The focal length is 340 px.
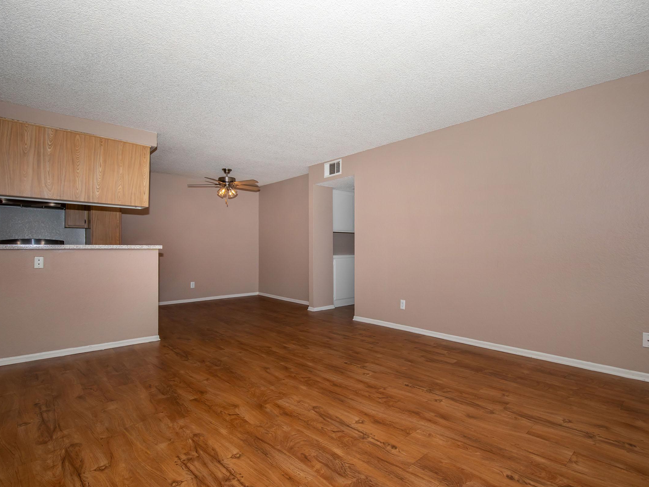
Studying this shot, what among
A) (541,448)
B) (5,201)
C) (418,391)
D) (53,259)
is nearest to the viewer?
(541,448)

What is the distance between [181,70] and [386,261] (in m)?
3.21

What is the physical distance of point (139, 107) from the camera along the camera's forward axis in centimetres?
353

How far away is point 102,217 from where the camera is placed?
5.44 metres

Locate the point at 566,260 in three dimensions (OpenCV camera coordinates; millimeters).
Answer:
(2209, 156, 3067)

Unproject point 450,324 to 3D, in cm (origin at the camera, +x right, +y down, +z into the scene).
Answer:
(146, 95, 395)

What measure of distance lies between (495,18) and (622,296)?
241cm

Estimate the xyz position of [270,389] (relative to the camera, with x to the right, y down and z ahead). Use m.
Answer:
(-0.41, 1.11, 2.65)

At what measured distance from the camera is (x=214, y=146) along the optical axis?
489 cm

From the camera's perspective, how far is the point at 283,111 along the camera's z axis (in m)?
3.61

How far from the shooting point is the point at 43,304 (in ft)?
11.7

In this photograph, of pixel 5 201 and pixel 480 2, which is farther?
pixel 5 201

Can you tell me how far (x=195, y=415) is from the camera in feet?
7.34

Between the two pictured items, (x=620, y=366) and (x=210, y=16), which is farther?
(x=620, y=366)

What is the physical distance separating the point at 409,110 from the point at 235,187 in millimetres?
4236

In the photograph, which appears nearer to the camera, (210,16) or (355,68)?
(210,16)

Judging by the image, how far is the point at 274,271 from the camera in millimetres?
7536

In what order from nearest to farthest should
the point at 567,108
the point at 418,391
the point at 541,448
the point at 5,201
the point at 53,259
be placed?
the point at 541,448 < the point at 418,391 < the point at 567,108 < the point at 53,259 < the point at 5,201

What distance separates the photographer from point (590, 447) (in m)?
1.79

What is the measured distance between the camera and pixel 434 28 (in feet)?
7.20

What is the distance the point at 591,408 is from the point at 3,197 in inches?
210

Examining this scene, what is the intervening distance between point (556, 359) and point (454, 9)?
9.91 ft

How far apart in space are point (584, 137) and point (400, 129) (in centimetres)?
184
